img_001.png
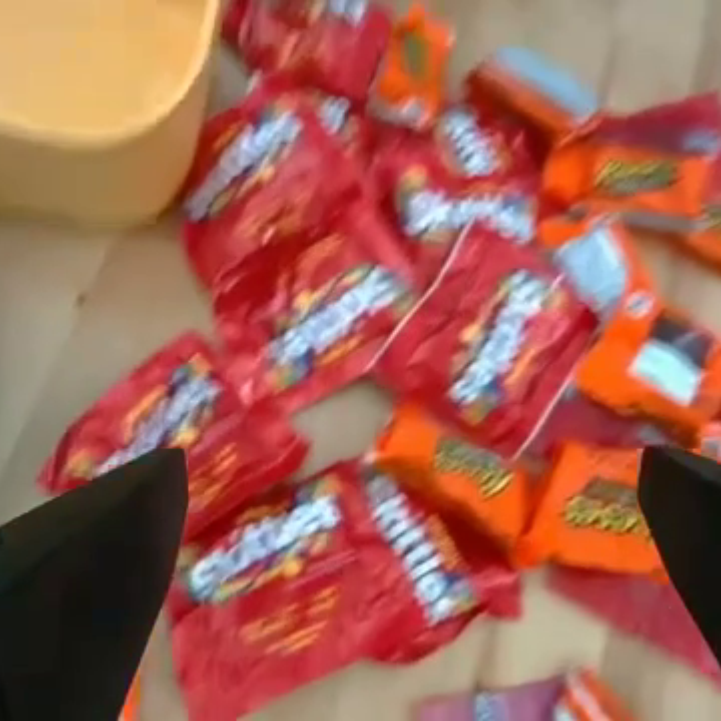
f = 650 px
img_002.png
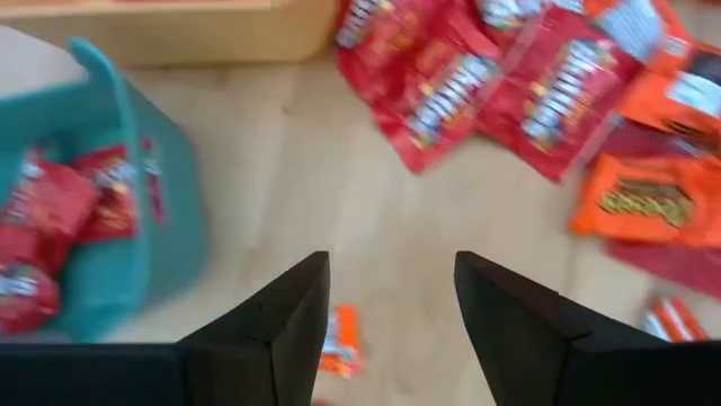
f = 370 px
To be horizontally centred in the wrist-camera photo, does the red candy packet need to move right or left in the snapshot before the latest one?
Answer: Left.
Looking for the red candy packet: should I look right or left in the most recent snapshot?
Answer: Right.
